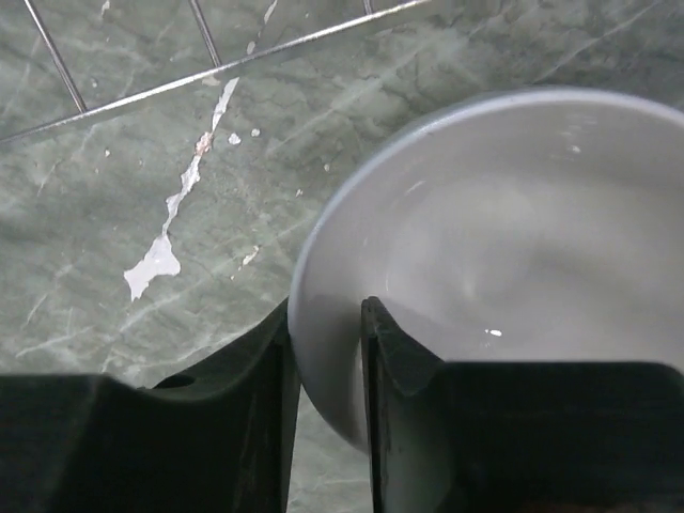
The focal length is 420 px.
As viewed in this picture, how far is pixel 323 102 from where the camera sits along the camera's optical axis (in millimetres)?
147

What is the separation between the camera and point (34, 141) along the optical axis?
0.164 m

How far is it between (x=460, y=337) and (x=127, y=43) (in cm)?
16.0

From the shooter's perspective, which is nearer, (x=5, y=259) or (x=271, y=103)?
(x=271, y=103)

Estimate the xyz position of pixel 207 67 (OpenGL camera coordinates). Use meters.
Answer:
(-0.050, 0.065, -0.146)

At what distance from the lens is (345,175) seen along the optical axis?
0.158m

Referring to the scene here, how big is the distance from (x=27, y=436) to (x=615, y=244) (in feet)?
0.499

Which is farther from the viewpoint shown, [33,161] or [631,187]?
[33,161]

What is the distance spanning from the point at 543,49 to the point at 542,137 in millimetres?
43

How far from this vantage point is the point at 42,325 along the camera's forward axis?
0.668 ft

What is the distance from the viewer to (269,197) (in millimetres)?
164

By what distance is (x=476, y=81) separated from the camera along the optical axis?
14.0 cm

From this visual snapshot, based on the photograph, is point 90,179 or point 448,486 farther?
point 90,179

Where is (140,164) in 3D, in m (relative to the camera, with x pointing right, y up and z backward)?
(-0.082, 0.035, -0.164)

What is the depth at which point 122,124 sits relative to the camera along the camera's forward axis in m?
0.157

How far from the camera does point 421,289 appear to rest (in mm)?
155

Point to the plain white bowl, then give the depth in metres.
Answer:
(514,245), 0.148 metres

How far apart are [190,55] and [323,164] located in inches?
2.32
